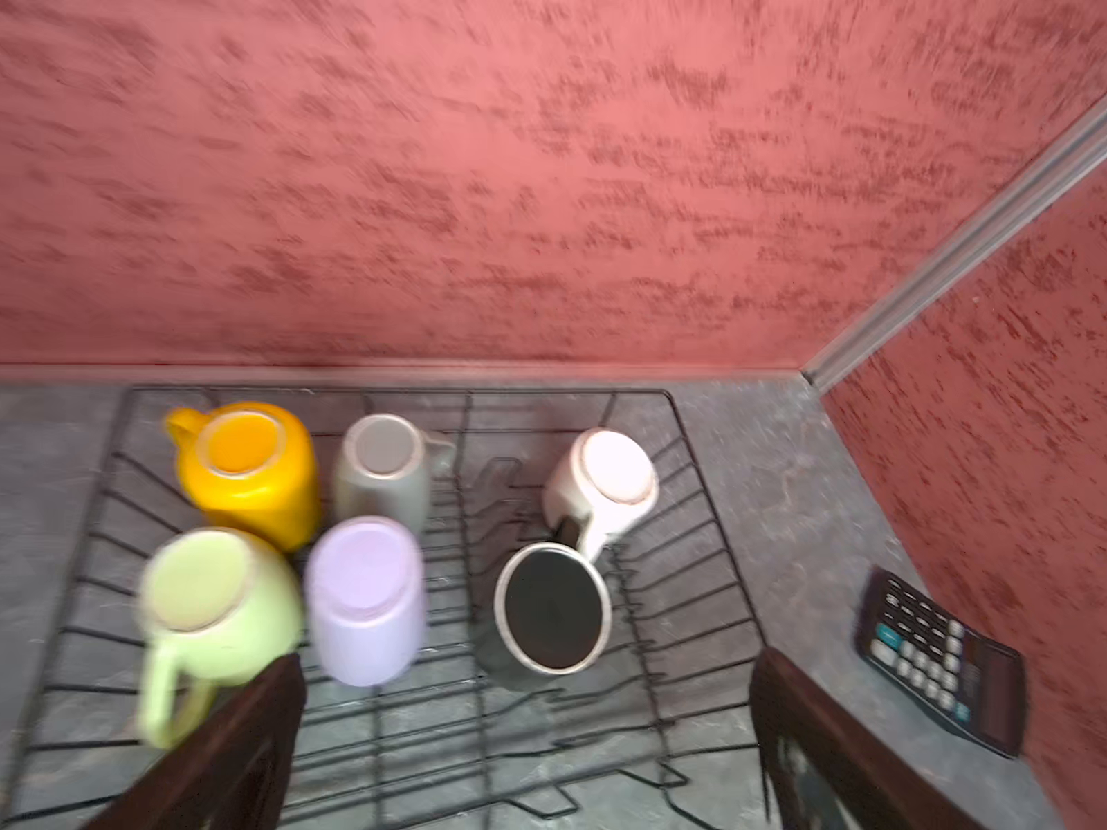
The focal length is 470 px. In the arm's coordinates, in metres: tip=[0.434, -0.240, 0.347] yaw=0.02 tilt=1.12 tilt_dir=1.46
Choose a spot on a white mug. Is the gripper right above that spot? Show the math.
White mug: pixel (602, 488)
Spot straight below the gripper: (407, 754)
Error right in the image ~ 0.130 m
Error up in the image ~ 0.167 m
Image right, in the arm's axes = (cos(yaw), sin(yaw)) = (cos(0.02), sin(0.02)) = (1.000, 0.020)
Image up, in the arm's axes = (-sin(yaw), cos(yaw)) = (-0.020, 1.000)
Move = error right * image right + error up * image up = 0.130 * (1.000, 0.020) + 0.167 * (-0.020, 1.000) = (0.127, 0.170) m
Goal = tip + move = (0.434, -0.240) + (0.127, 0.170) = (0.561, -0.070) m
Distance to move = sqrt(0.127**2 + 0.170**2) = 0.212 m
Lined up (within 0.02 m)? 0.212 >= 0.02, so no
